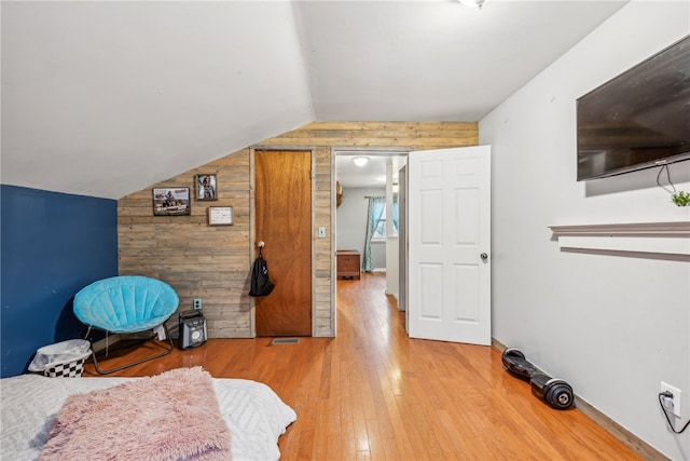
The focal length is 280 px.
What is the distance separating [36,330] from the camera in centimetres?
219

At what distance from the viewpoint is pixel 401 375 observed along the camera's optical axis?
229 centimetres

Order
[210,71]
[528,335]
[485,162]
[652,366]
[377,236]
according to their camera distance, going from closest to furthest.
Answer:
[652,366] < [210,71] < [528,335] < [485,162] < [377,236]

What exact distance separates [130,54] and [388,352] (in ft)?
9.45

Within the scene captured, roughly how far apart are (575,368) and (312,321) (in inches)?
89.7

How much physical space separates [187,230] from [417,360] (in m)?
2.70

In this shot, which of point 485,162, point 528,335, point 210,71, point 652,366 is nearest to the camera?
point 652,366

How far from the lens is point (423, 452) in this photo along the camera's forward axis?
4.84 feet

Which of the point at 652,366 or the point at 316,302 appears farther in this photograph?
the point at 316,302

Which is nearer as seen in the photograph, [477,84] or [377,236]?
[477,84]

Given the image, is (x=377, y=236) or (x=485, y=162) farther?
(x=377, y=236)

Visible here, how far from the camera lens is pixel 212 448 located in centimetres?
116

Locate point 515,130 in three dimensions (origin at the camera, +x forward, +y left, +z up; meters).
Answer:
(2.52, -1.52, 0.89)

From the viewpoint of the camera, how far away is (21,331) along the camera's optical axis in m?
2.08

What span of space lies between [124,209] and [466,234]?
3.65 m

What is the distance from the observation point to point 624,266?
5.13ft

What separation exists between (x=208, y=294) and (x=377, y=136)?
255 cm

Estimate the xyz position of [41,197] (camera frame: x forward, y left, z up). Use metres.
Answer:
(2.27, 2.43, 0.27)

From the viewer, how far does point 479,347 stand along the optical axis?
2840 millimetres

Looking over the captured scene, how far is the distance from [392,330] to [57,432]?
2755mm

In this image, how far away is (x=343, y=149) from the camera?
10.4 ft

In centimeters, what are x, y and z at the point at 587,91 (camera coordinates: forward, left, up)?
(182, -155, 89)

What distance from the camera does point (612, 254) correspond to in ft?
5.35
